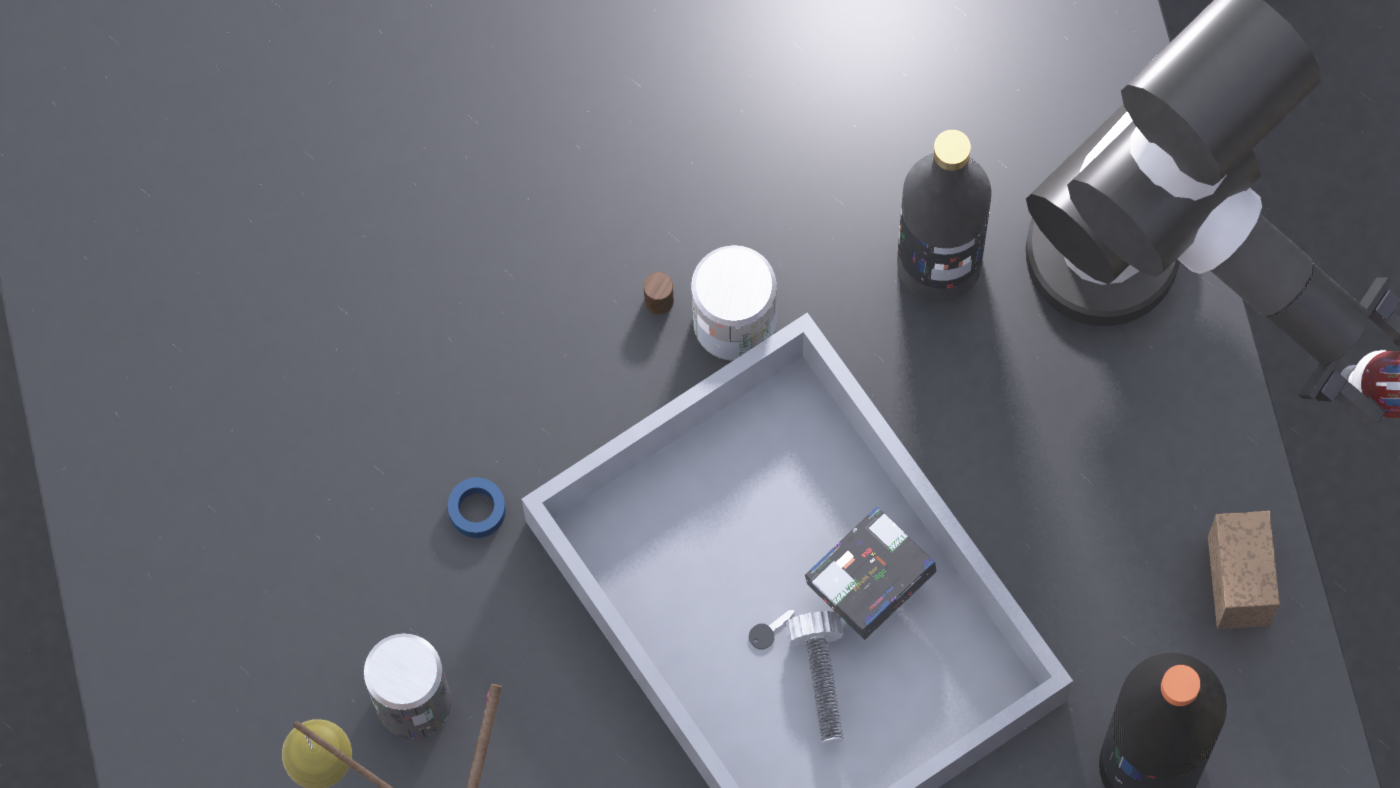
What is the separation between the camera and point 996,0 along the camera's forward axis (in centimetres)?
406.8

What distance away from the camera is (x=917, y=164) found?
3816 millimetres

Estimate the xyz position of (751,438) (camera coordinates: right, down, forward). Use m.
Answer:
(0.046, 0.039, 3.948)

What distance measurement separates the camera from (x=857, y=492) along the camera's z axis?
3932mm

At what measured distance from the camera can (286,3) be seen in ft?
13.379

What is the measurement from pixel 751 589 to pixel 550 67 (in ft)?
1.716

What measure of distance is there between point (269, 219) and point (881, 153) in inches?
21.84

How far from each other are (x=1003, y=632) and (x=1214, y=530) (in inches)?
8.00

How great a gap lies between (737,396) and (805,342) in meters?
0.082

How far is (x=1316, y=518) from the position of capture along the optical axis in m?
4.859

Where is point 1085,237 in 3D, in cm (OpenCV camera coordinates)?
(32.8, -13.3, 379.4)

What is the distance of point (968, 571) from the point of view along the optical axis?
12.683 ft

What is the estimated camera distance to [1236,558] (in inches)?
150.91

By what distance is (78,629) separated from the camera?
391.0 cm
